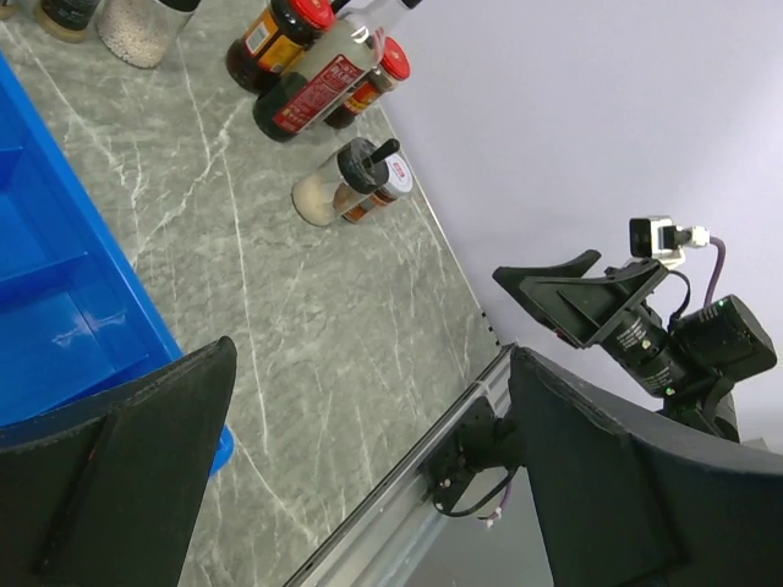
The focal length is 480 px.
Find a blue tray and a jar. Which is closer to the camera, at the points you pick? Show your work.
Blue tray: pixel (82, 329), depth ≈ 36.4 cm
Jar: pixel (384, 78), depth ≈ 63.7 cm
Comparison: 36.4 < 63.7
Closer: blue tray
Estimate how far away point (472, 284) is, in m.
0.910
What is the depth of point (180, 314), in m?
0.434
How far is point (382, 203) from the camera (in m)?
0.628
